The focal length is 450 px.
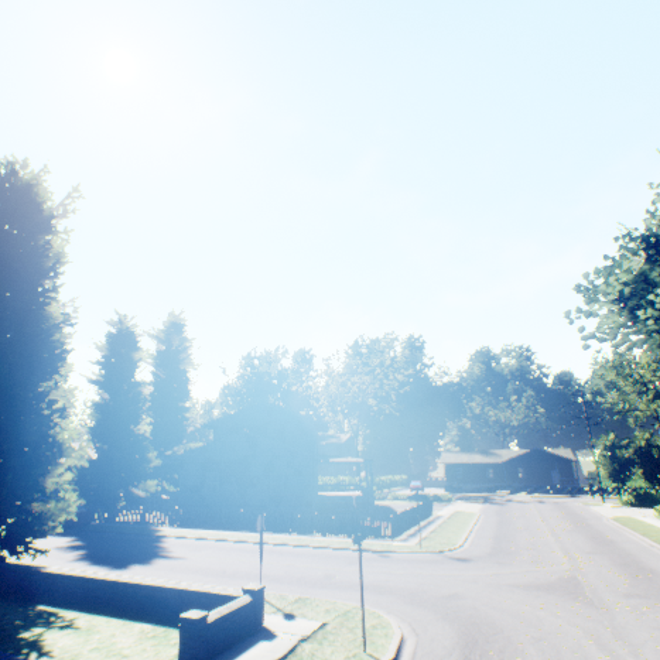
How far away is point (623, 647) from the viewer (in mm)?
10778

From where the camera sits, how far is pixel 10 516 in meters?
14.4

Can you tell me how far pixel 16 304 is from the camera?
1602cm

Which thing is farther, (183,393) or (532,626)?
(183,393)

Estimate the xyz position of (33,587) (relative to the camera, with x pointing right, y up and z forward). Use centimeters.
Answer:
(-948, -818, 1358)

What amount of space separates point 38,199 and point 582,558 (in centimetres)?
2698

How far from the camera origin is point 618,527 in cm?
3167

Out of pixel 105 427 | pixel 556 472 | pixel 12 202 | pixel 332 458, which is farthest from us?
pixel 556 472

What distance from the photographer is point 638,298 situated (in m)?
20.7

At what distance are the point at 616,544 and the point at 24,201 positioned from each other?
104 feet

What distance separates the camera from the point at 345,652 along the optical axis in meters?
9.77

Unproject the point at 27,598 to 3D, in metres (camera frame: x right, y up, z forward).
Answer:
(-9.39, -8.30, 13.18)

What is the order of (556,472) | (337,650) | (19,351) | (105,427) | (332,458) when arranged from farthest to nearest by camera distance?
(556,472) > (332,458) > (105,427) > (19,351) > (337,650)

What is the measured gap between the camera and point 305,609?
12.6 meters

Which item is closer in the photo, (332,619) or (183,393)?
(332,619)

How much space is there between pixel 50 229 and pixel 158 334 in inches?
1863

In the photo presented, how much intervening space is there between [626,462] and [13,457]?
5351cm

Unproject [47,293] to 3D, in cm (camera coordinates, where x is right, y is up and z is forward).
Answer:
(-1069, 137, 1598)

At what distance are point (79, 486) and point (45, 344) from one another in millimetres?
19682

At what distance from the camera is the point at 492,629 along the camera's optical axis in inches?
460

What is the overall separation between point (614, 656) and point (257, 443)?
27457 mm

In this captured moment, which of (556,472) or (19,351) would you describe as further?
(556,472)

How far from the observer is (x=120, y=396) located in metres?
34.3
